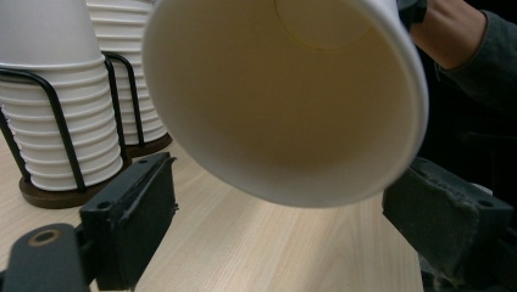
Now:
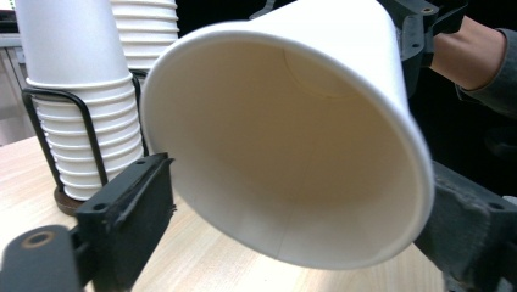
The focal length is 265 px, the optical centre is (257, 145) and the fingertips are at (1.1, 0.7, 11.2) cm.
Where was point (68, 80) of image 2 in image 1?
[32, 60]
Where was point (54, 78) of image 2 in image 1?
[14, 57]
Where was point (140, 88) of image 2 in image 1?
[114, 71]
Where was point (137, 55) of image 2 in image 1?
[109, 36]
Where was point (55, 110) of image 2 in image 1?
[17, 92]
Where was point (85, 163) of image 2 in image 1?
[54, 151]
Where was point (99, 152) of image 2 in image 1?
[69, 139]
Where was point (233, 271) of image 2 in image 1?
[214, 259]
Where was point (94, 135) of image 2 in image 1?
[63, 121]
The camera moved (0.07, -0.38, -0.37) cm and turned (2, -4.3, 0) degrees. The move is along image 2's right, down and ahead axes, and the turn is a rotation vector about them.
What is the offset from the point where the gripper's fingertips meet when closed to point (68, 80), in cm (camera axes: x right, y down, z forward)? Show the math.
Same point in image 1: (32, 60)
Lens distortion: small
With the camera's turn undone = (32, 60) rotated by (-2, 4.3, 0) degrees = (66, 75)
Parallax in y = 75 - 80 = -5 px, too small to triangulate
Depth by eye ≈ 22.3 cm
Right of the camera = (x - centre x) · depth / focal length = (68 - 257) · 22.3 / 265 = -15.9 cm
Down from the camera = (y - centre y) · depth / focal length = (80 - 145) · 22.3 / 265 = -5.5 cm
Offset = (right, down, depth) - fingertips = (-15.9, -5.5, 22.3) - (1.1, 0.7, 11.2) = (-17.0, -6.2, 11.1) cm
Between the fingers? no
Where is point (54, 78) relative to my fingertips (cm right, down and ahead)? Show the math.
Same point in image 1: (14, 57)
Lens distortion: small
With the camera's turn undone = (14, 57) rotated by (-2, 4.3, 0) degrees = (51, 72)
Parallax in y = 72 - 78 = -6 px, too small to triangulate
Depth by eye ≈ 22.1 cm
Right of the camera ≈ -17.1 cm
Down from the camera ≈ -5.7 cm
Offset = (right, down, depth) - fingertips = (-17.1, -5.7, 22.1) - (1.1, 0.7, 11.2) = (-18.2, -6.4, 10.9) cm
Between the fingers? no
